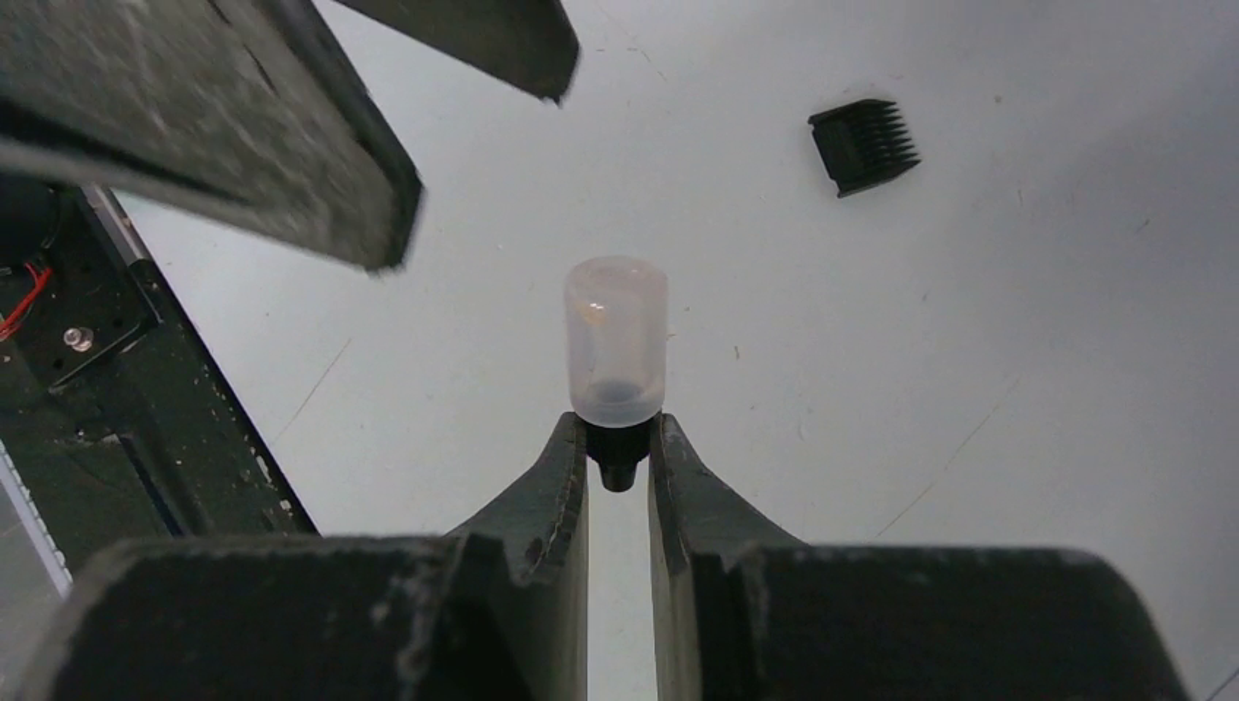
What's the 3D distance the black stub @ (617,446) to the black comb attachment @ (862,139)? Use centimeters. 29.1 centimeters
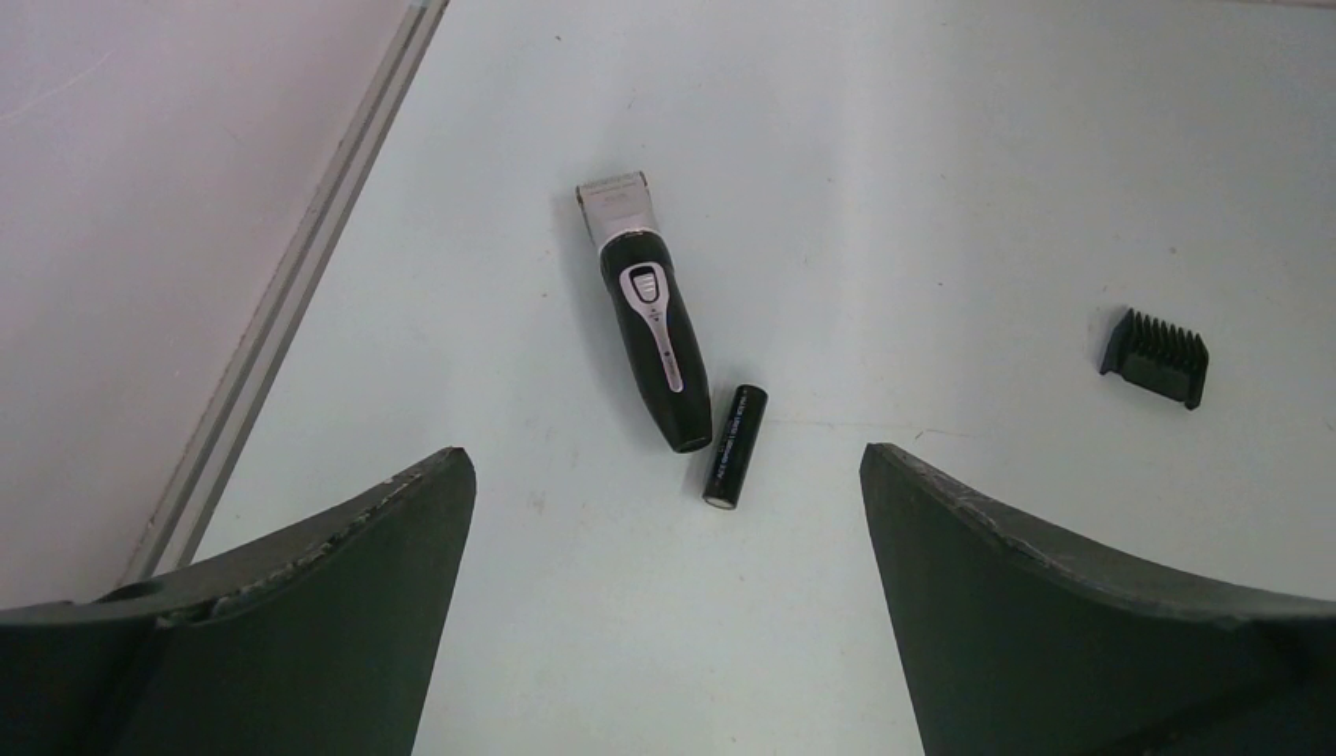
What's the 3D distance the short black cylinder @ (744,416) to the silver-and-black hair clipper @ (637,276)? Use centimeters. 9.5 centimeters
